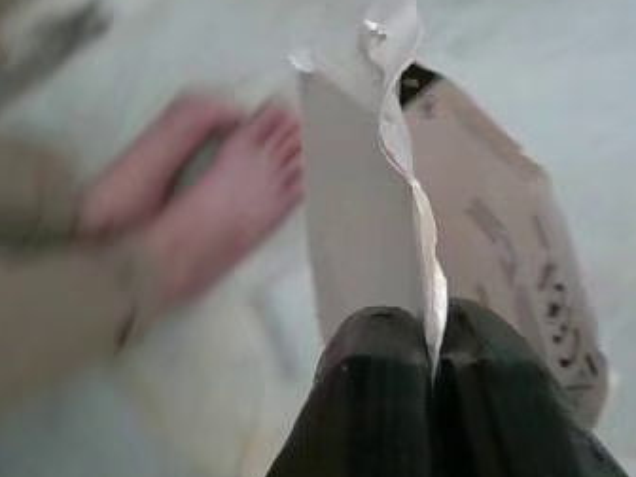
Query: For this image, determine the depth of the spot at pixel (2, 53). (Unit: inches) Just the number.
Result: 36.4
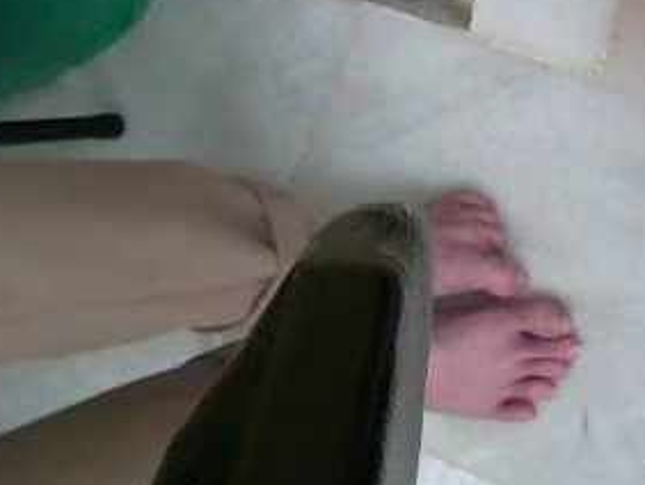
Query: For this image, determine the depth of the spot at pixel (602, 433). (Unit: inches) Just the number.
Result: 26.1
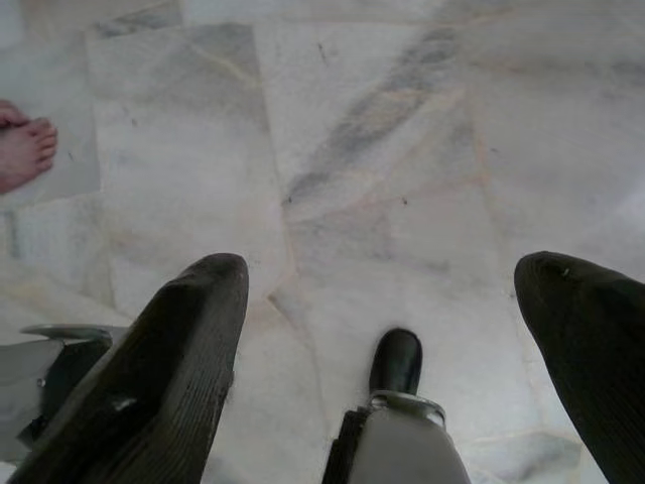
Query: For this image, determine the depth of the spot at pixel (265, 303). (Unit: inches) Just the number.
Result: 26.2
